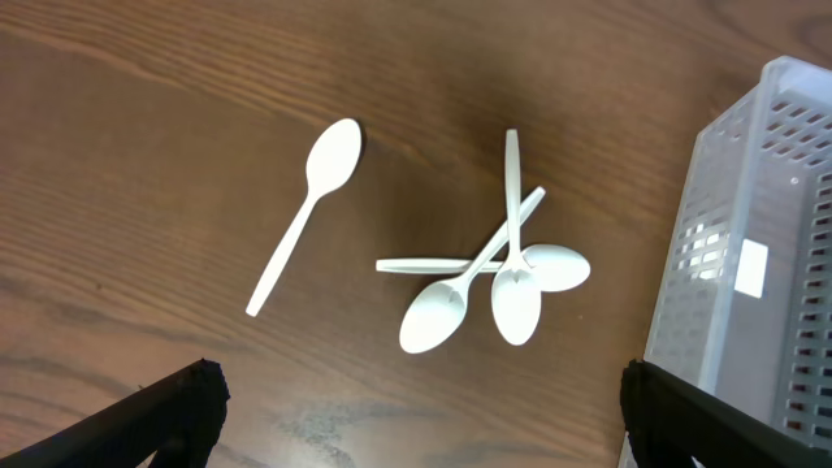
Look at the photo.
Which horizontal direction in the image must a gripper holding the white handle at x=284, y=248 go to deliver it to the thin pale utensil handle at x=498, y=241, right or left? right
To help someone find the thin pale utensil handle at x=498, y=241, should I tell them to look right of the spoon at x=336, y=150 in the image? yes
